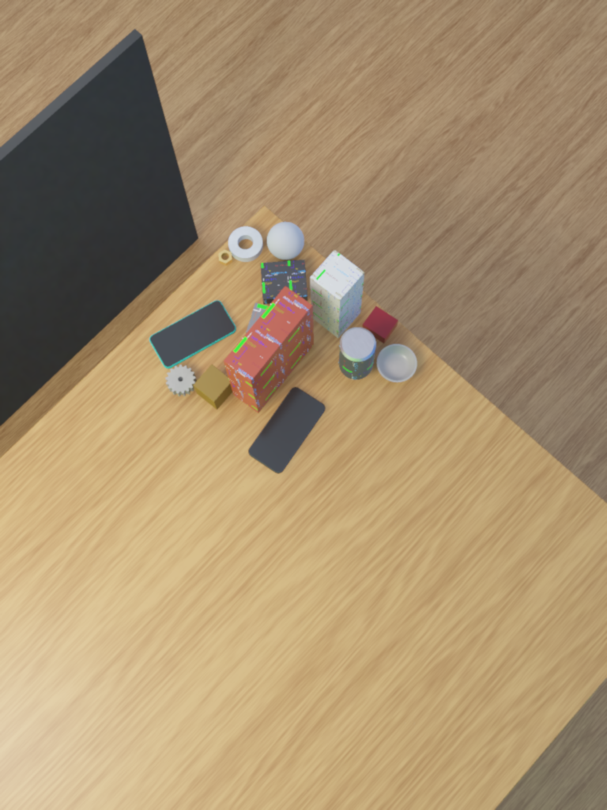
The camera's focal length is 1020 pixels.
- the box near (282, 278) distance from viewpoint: 199 centimeters
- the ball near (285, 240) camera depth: 197 centimeters
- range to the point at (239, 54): 288 centimeters
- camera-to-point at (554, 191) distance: 275 centimeters
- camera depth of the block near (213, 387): 190 centimeters
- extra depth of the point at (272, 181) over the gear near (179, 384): 83 centimeters
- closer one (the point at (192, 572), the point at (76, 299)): the point at (192, 572)
